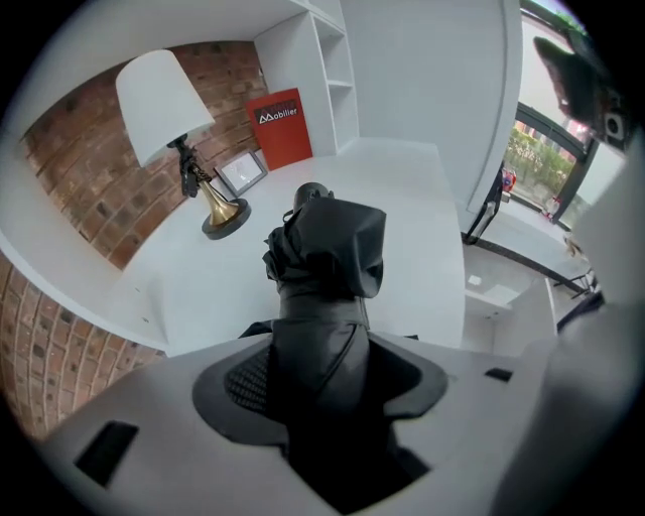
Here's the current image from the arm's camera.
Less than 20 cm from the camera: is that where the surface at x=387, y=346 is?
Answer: yes
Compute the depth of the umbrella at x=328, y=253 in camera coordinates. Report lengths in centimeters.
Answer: It's 8.5 cm away.
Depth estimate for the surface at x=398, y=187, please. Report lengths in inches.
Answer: 12.4 in.
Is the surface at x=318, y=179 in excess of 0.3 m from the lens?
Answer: yes
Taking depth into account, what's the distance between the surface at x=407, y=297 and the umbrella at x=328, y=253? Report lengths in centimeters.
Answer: They're about 14.3 cm apart.
